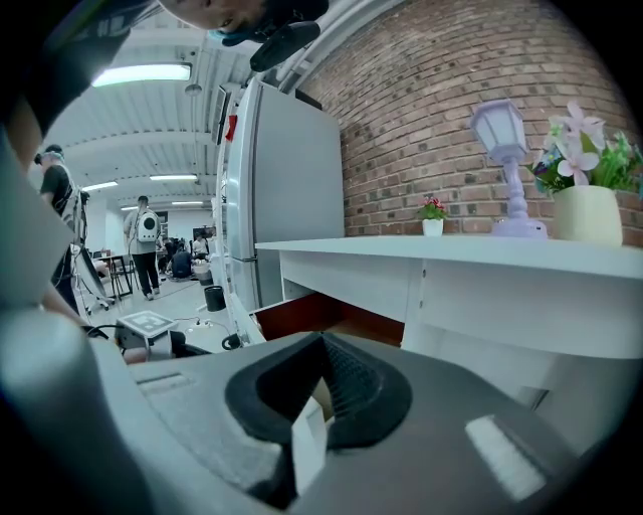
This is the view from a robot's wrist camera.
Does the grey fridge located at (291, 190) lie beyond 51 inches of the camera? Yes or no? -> No.
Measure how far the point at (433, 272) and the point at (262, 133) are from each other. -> Roughly 29.6 inches.
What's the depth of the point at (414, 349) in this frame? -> Roughly 5.7 inches.
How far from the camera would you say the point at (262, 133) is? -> Roughly 20.0 inches.
